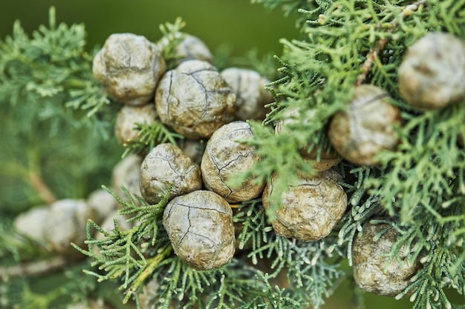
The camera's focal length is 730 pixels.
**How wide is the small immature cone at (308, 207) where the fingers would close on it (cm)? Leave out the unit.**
2.8

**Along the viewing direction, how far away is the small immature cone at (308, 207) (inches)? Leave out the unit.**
10.2

